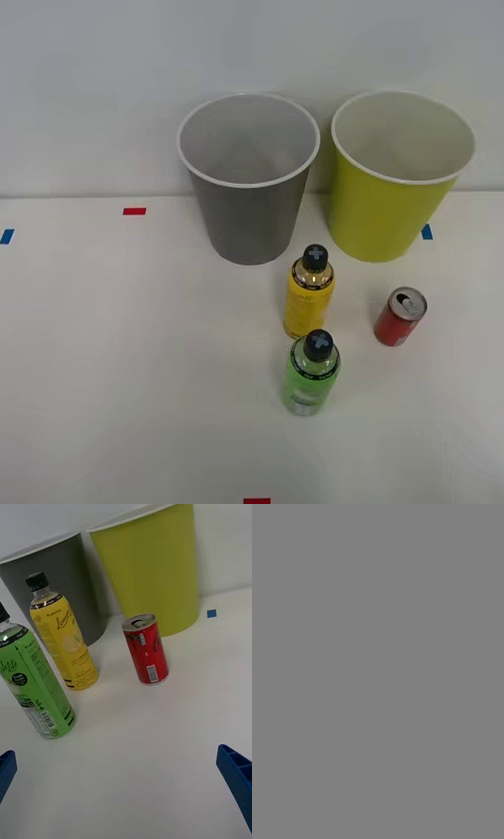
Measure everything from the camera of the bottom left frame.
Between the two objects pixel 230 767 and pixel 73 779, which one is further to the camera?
pixel 73 779

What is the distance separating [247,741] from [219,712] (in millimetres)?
57

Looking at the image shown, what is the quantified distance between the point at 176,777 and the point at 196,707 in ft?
0.37

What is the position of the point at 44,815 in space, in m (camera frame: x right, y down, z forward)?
(-0.093, 0.166, 0.304)

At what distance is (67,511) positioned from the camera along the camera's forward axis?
614 millimetres

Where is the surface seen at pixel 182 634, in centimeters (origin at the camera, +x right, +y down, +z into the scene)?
(11.4, -7.5, 55.8)

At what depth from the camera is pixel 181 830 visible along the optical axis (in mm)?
253

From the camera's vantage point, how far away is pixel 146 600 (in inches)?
20.74

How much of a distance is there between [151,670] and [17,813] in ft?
0.87

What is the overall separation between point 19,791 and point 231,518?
0.64 metres

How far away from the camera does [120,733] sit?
0.38 m

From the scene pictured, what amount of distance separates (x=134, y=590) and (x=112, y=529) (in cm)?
11.3

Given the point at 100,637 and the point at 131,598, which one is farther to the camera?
the point at 100,637

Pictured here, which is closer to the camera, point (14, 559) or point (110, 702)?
point (110, 702)

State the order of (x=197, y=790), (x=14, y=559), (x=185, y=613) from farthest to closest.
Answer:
(x=185, y=613) → (x=14, y=559) → (x=197, y=790)

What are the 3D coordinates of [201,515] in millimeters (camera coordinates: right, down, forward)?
(160, -330, 583)

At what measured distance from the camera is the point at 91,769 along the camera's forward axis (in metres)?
0.34

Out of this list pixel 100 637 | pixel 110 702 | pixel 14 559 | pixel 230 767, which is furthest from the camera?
pixel 100 637

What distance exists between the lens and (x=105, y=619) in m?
0.74

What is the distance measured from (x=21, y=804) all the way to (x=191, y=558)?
0.49 m

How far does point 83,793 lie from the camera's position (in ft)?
1.03

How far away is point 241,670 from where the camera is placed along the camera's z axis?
1.354ft

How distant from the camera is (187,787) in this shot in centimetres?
28.6
